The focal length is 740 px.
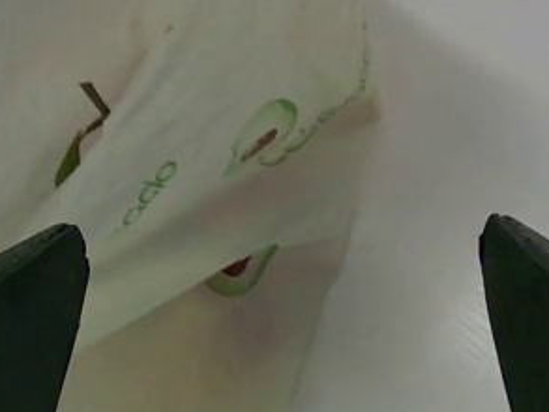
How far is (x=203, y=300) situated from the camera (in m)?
0.454

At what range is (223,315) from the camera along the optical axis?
0.453 m

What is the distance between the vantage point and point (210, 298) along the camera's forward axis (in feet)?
1.489

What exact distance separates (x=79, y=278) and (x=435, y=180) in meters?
0.318

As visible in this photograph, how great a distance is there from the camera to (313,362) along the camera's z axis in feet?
1.427

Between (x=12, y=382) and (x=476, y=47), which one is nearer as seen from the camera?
(x=12, y=382)

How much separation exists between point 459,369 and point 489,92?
0.535ft

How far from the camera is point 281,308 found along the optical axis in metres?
0.447

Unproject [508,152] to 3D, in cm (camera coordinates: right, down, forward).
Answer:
(13.6, -3.1, 42.4)

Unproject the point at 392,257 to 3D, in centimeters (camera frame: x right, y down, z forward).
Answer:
(6.9, 2.9, 43.4)

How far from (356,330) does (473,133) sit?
13.4 centimetres

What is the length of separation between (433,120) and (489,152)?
0.041 meters

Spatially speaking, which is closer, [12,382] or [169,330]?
[12,382]

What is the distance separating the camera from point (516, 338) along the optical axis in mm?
128

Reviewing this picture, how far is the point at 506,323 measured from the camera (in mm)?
133

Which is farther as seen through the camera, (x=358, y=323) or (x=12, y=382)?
(x=358, y=323)

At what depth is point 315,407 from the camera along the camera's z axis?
1.402 ft

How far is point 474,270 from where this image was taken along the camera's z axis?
413mm

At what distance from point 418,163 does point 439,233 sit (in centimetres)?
4.5

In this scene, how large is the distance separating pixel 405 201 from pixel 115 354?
19.8 cm

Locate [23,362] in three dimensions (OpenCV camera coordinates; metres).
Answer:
(-0.040, 0.024, 0.121)
